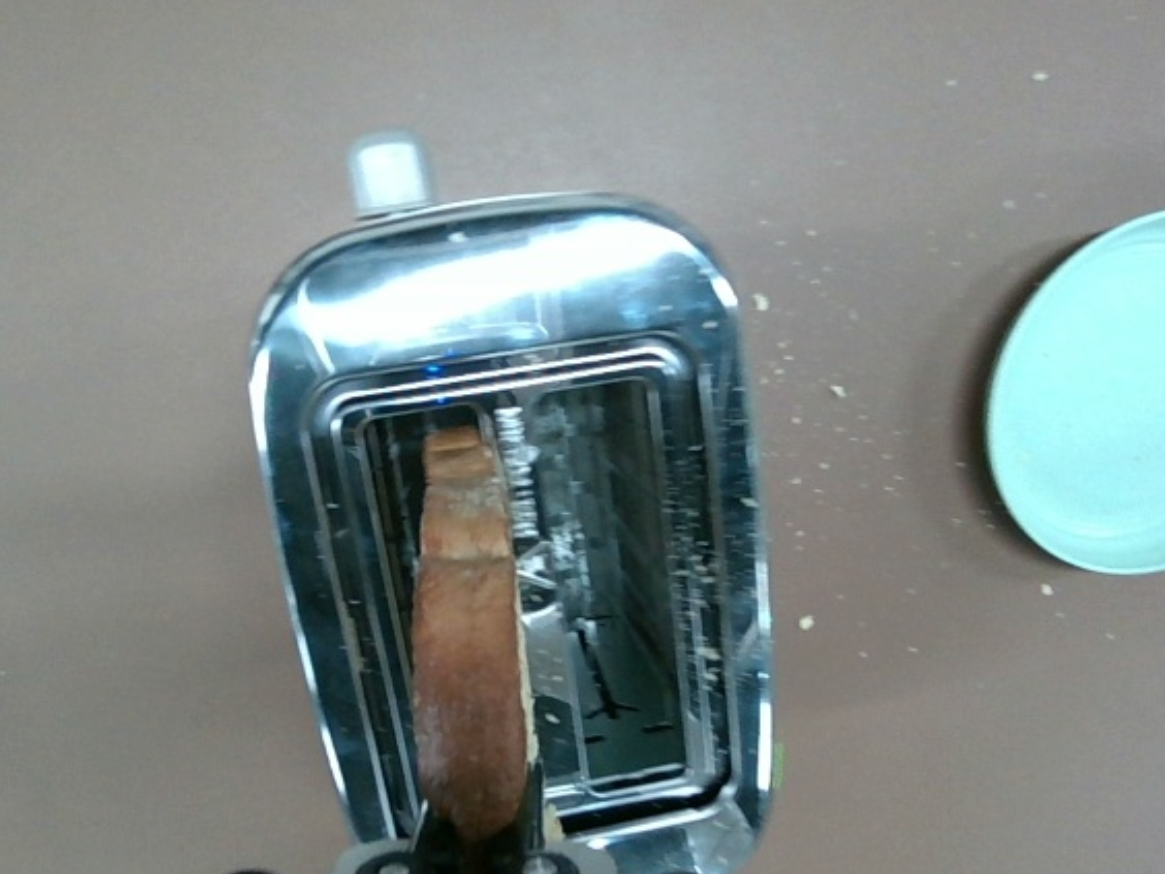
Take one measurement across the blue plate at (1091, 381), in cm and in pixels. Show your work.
Real size ≈ 17.9 cm
Edges: (1088, 244), (1088, 567)
Size in the image = 567 - 244 = 323 px
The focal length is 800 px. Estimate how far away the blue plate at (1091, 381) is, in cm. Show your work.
Depth = focal length × real size / size in the image = 800 × 17.9 / 323 = 44.3 cm
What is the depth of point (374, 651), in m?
0.247
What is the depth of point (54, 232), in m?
0.373
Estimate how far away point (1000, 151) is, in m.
0.411
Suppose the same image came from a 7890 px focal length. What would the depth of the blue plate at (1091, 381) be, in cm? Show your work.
Depth = focal length × real size / size in the image = 7890 × 17.9 / 323 = 437.2 cm
